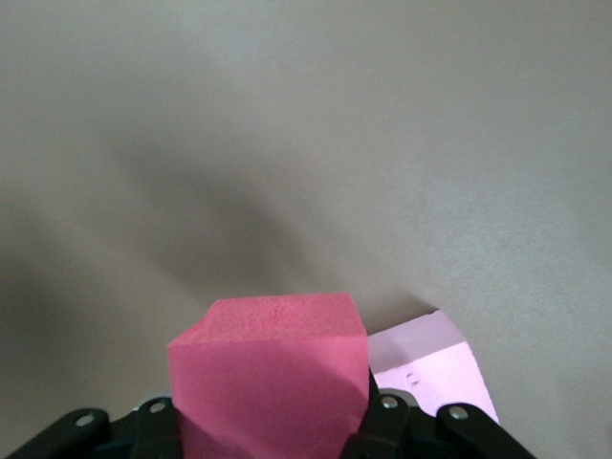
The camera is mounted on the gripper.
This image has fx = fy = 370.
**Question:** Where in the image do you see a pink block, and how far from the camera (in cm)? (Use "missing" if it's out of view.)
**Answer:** (432, 367), 21 cm

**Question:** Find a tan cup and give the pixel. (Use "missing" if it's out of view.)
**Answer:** missing

